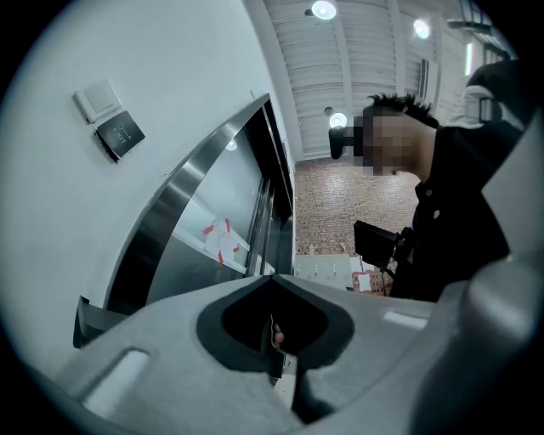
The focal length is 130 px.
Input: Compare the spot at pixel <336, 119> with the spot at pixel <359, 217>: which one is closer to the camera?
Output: That would be the spot at pixel <359, 217>.
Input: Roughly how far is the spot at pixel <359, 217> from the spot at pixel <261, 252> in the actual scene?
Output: I'd say 2.47 m.
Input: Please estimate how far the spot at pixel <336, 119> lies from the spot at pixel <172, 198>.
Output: Close to 4.92 m.
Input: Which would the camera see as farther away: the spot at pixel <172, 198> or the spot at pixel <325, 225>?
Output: That would be the spot at pixel <325, 225>.
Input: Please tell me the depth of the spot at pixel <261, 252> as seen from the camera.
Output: Depth: 1.30 m.
